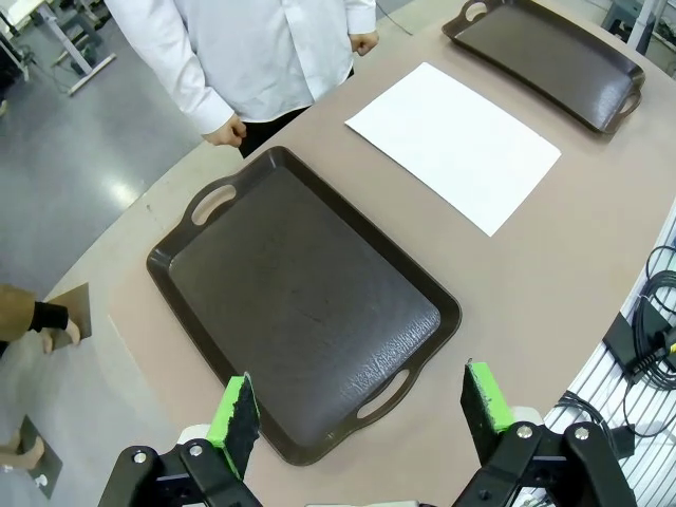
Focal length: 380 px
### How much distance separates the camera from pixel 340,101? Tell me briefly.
It's roughly 63.5 cm from the lens.

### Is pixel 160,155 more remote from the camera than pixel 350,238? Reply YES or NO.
YES

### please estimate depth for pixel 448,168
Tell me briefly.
I'd say 55.8 cm.

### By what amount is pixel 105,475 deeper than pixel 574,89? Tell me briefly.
67.0 cm, approximately.

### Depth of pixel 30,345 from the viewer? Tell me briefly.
I'd estimate 152.6 cm.

